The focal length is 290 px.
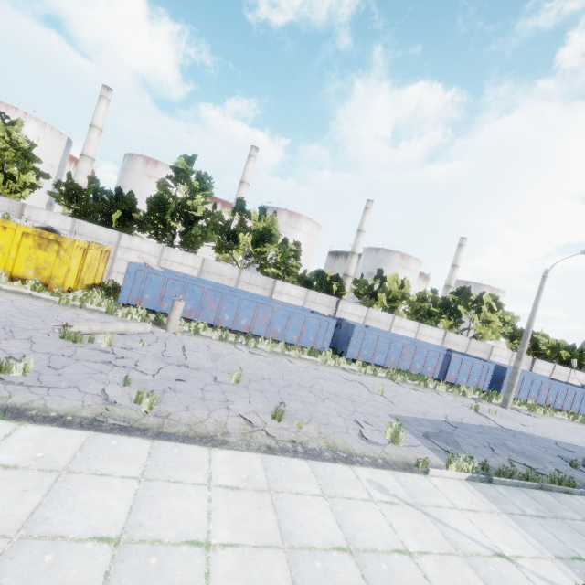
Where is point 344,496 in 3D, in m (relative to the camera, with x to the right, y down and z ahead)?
(0.92, 3.64, 5.22)

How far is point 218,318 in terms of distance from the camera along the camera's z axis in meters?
15.9

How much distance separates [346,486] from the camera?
18.1ft

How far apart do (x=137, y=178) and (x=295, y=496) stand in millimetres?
53635

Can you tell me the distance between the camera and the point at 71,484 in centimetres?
383

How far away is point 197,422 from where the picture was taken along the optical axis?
6.21 meters

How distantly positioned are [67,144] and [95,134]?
8432mm

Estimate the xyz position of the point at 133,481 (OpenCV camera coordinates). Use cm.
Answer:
(-227, 270, 419)

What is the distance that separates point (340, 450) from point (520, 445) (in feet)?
30.4

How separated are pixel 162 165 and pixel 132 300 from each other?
41.0 m

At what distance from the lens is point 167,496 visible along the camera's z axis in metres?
4.09

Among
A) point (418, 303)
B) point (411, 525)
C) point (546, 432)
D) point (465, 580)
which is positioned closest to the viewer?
point (465, 580)

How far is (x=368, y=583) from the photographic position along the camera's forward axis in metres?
3.68

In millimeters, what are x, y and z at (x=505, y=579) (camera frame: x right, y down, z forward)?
(3229, 4336, 4426)

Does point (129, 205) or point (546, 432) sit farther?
point (129, 205)

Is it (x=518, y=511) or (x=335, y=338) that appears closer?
(x=518, y=511)

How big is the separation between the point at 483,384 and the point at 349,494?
20569 mm

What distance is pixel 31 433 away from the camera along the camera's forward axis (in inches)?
178

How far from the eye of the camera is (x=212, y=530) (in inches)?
149

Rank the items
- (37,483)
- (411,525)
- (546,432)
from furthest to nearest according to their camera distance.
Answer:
(546,432), (411,525), (37,483)

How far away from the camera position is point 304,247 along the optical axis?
55500 mm

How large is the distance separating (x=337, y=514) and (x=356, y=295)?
1132 inches

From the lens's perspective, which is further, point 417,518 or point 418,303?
point 418,303
